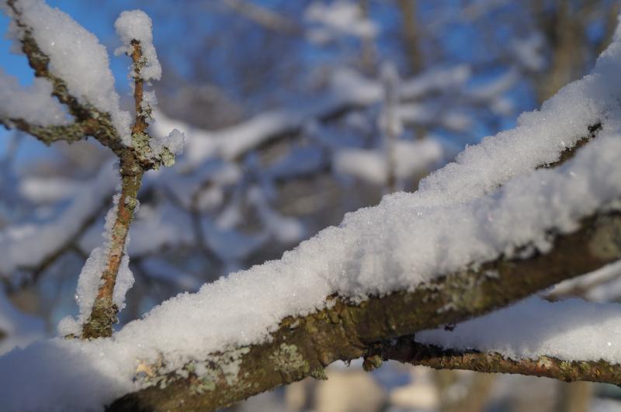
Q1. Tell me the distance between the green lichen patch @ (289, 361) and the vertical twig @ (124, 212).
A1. 8.2 centimeters

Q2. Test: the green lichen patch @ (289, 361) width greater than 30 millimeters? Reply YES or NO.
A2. NO

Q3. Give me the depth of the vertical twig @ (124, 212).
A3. About 23.3 centimeters from the camera.

